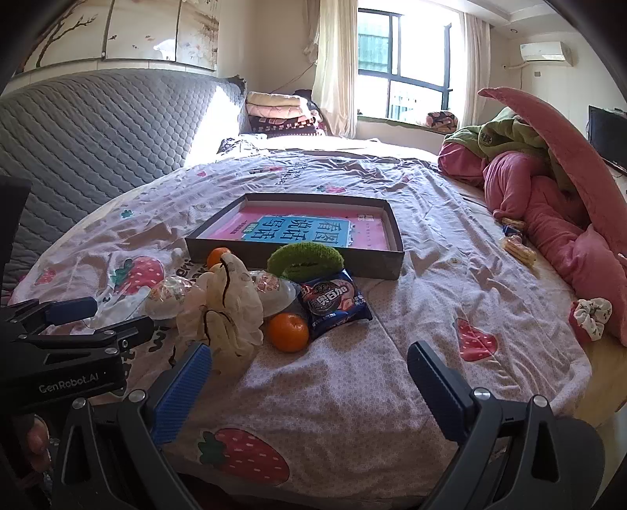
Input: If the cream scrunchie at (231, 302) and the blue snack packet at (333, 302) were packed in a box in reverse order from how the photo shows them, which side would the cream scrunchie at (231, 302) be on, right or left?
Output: Right
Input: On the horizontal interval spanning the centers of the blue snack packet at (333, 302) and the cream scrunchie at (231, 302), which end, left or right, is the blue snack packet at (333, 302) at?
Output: Right
